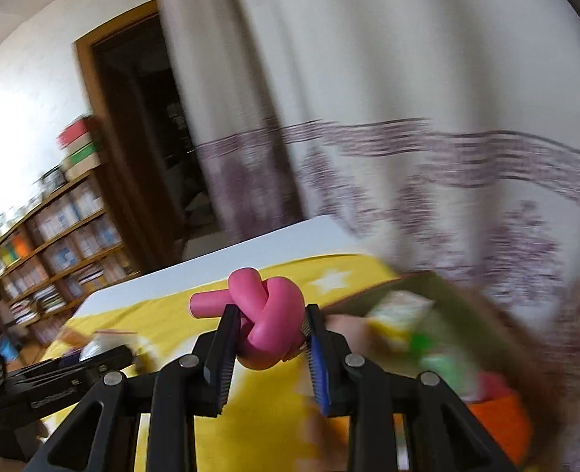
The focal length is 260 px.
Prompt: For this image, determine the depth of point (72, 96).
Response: 1.038 m

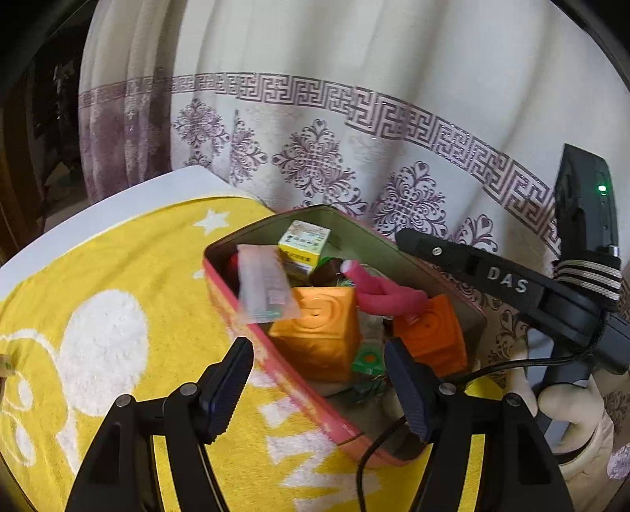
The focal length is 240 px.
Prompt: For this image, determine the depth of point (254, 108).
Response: 0.296 m

